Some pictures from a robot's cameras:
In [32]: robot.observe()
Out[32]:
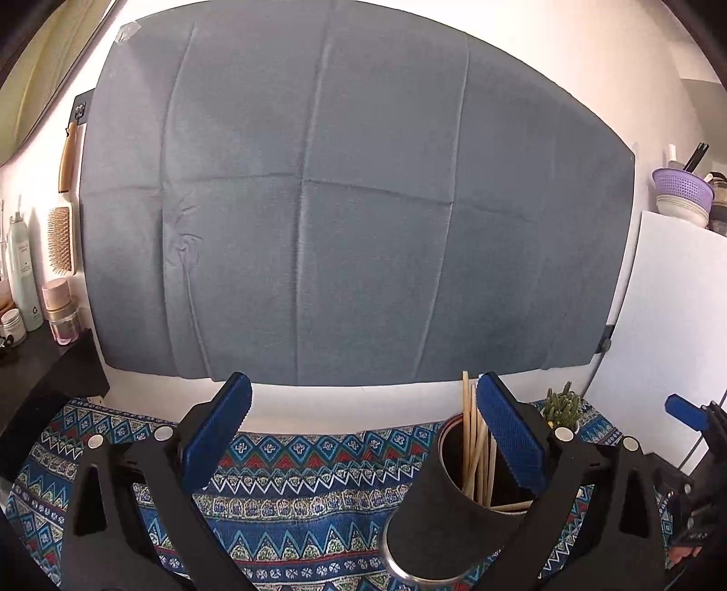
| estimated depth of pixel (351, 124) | 30.8 centimetres |
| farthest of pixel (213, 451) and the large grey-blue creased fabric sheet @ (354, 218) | The large grey-blue creased fabric sheet @ (354, 218) |
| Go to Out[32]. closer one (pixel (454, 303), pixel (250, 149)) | Pixel (250, 149) |
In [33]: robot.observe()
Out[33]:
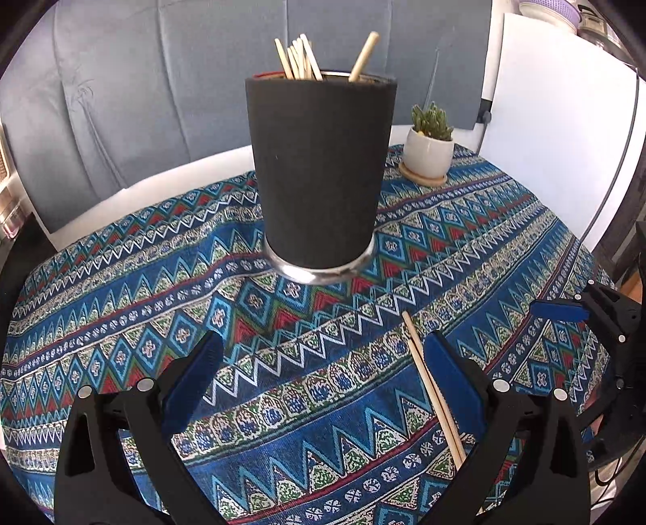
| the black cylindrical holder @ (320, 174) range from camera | 15.2 centimetres |
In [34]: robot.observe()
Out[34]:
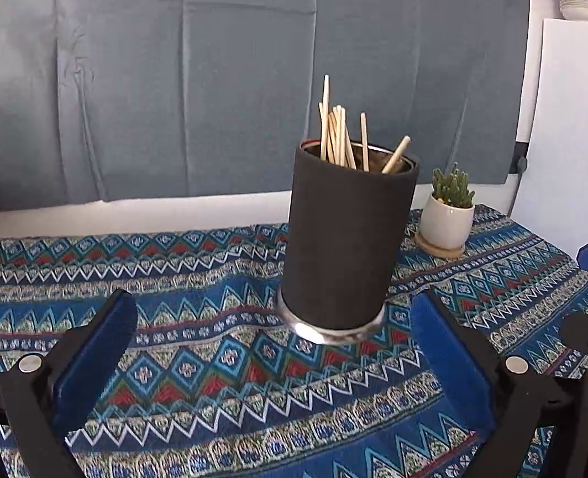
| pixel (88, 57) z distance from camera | 37.6 centimetres |
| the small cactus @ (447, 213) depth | 43.7 centimetres |
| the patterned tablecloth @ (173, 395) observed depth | 23.6 centimetres |
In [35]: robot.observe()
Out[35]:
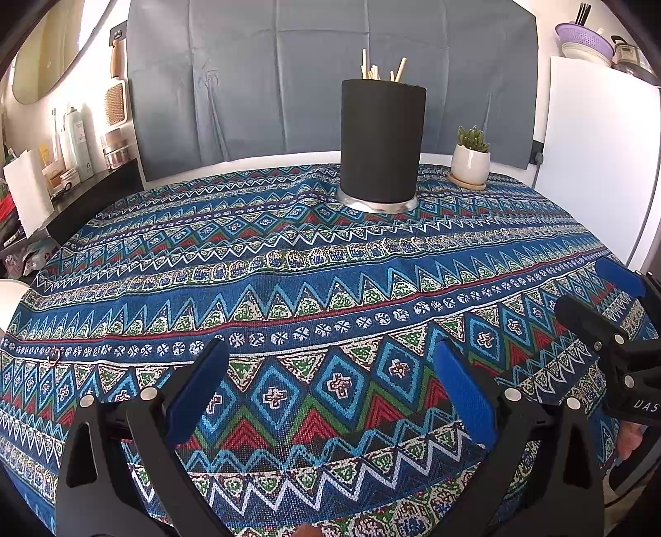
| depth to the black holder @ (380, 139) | 26.1 centimetres |
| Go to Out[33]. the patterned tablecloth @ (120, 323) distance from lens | 18.1 centimetres |
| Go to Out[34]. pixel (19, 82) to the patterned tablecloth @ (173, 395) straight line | 49.0 centimetres |
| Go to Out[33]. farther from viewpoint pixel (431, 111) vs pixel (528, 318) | Pixel (431, 111) |
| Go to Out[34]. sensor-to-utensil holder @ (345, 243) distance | 26.6 centimetres |
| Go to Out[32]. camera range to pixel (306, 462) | 29.8 centimetres |
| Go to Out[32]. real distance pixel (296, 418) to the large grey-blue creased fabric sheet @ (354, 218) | 34.2 centimetres |
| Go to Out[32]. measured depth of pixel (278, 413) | 43.4 centimetres |
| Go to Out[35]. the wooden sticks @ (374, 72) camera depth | 27.7 centimetres |
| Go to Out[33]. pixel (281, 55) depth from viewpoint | 15.5 centimetres |
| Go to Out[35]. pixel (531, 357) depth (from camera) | 13.5 centimetres |
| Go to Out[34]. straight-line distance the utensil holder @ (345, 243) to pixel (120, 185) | 39.8 centimetres |
